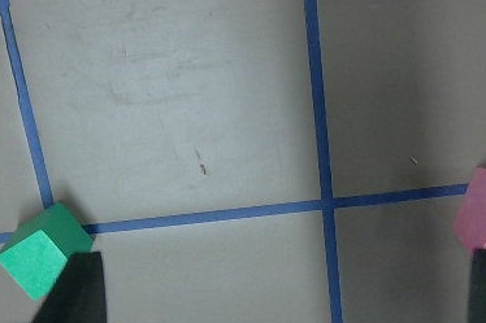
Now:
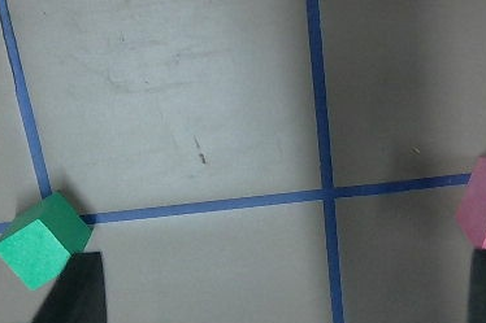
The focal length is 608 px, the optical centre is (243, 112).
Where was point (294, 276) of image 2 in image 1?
[294, 286]
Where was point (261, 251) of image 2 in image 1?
[261, 260]
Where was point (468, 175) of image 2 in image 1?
[466, 186]
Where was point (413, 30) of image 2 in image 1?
[411, 43]
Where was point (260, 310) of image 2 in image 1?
[260, 319]
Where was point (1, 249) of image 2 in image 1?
[4, 260]
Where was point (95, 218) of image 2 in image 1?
[96, 228]
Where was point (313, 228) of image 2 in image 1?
[313, 238]
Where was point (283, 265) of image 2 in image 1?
[283, 274]
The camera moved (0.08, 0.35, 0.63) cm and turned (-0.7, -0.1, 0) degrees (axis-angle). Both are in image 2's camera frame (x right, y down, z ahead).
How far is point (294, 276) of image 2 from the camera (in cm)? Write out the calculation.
Match in image 1: (294, 286)
Lens distortion: small
Without the rotation = (294, 286) rotated by (0.7, 0.1, 0) degrees = (295, 278)
Disparity in y = 278 - 276 = 2 px, too small to triangulate
Depth by eye ≈ 54.1 cm
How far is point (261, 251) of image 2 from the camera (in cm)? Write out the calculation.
Match in image 1: (261, 260)
Lens distortion: small
Without the rotation = (261, 260) rotated by (0.7, 0.1, 0) degrees = (262, 252)
Disparity in x = 262 - 261 = 1 px, too small to triangulate
Depth by eye ≈ 53.3 cm
